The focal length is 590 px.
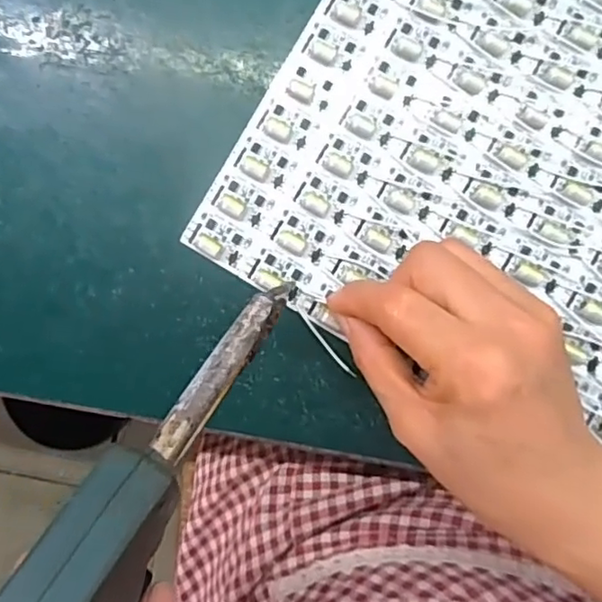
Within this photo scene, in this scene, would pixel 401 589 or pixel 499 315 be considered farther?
pixel 401 589

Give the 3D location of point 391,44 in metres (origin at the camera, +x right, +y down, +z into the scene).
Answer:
(0.045, -0.130, 0.287)

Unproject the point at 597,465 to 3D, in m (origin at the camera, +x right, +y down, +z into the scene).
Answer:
(0.114, 0.061, 0.255)

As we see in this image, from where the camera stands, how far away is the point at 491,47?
28.3 cm

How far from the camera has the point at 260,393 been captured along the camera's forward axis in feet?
1.004

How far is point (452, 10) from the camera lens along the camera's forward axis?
28.7 centimetres

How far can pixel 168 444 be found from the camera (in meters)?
0.224

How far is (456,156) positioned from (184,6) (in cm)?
15.7

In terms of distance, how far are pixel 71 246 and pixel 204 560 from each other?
0.257m

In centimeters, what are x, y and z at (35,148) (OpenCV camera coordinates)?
(-13.9, -8.0, 29.0)

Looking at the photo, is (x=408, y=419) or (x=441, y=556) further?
(x=441, y=556)

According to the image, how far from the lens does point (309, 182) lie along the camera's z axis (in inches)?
11.54

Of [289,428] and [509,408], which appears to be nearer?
[509,408]

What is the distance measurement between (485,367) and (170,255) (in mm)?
159

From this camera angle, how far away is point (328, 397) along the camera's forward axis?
12.09 inches

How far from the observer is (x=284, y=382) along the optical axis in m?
0.306

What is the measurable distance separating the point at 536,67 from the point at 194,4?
0.174 m

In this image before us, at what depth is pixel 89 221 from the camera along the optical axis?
0.295 m

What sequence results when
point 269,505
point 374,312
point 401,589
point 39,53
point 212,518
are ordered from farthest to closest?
1. point 212,518
2. point 269,505
3. point 401,589
4. point 39,53
5. point 374,312

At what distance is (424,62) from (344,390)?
0.553 ft

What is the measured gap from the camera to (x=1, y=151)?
290mm

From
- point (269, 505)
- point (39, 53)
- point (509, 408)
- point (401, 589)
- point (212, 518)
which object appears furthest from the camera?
point (212, 518)

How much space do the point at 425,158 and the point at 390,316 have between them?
0.090 metres
